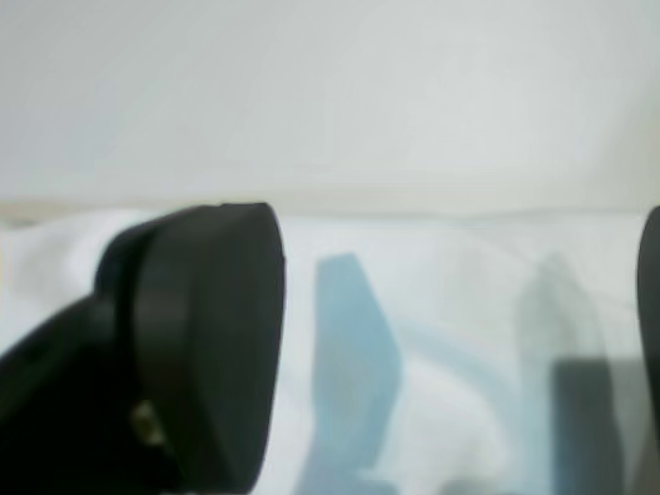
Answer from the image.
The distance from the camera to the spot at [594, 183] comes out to 159 millimetres.
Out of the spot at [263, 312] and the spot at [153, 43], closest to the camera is the spot at [263, 312].
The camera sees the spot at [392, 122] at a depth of 178 millimetres.
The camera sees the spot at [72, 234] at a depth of 202 millimetres.
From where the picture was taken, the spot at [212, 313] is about 86 millimetres away.
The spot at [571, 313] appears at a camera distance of 145 millimetres.
